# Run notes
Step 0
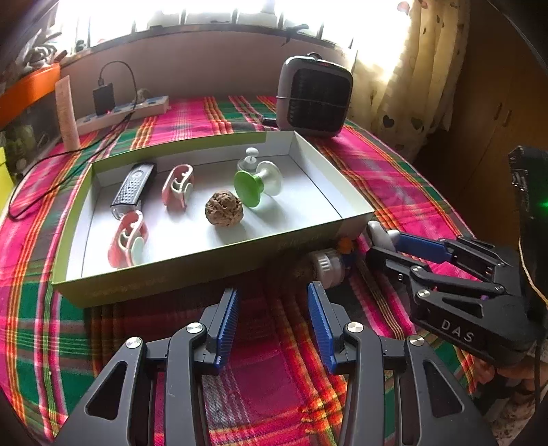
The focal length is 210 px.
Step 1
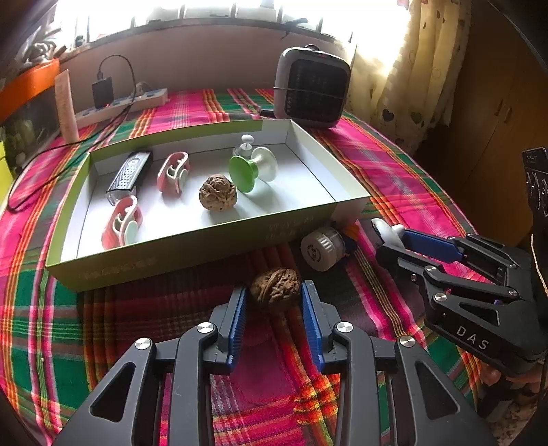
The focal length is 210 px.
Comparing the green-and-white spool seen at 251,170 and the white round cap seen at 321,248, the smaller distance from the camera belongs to the white round cap.
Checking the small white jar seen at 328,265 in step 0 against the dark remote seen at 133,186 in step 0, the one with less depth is the small white jar.
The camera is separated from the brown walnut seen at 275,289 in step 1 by 11.2 cm.
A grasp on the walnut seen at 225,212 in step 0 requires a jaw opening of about 2.9 cm.
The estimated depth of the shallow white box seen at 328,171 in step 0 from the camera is 19.7 cm.
